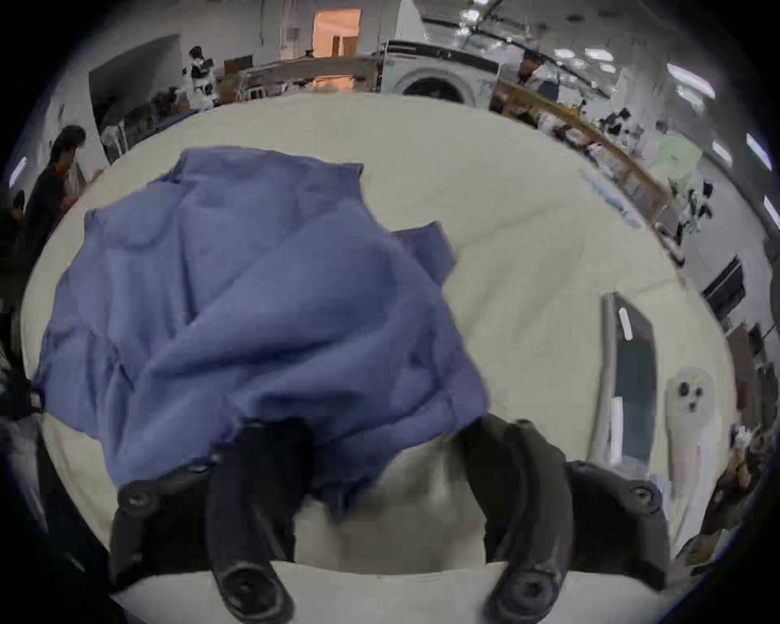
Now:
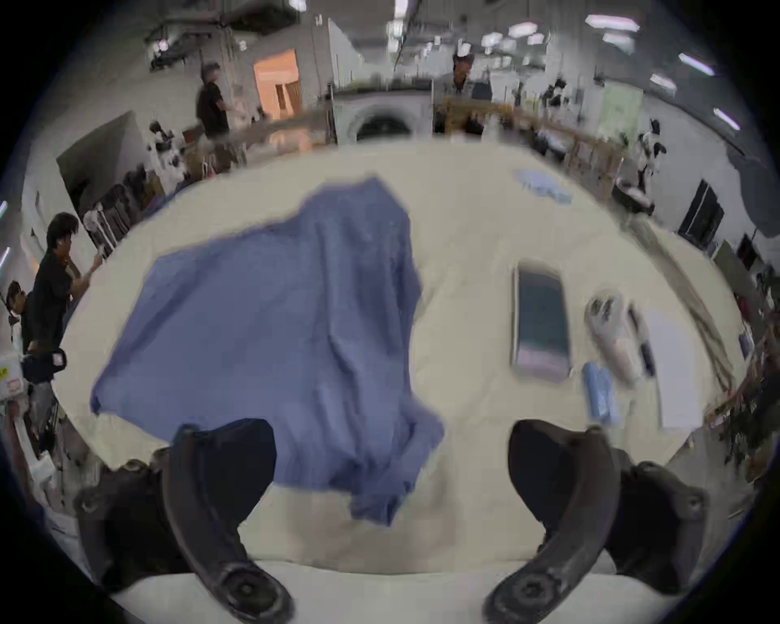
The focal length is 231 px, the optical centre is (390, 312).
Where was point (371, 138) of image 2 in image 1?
[419, 100]
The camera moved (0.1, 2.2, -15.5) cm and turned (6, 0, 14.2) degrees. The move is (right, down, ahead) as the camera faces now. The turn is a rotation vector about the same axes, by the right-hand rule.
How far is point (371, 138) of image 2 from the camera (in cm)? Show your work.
Match in image 1: (419, 100)
Lens distortion: too large to triangulate
Depth ≈ 118.0 cm
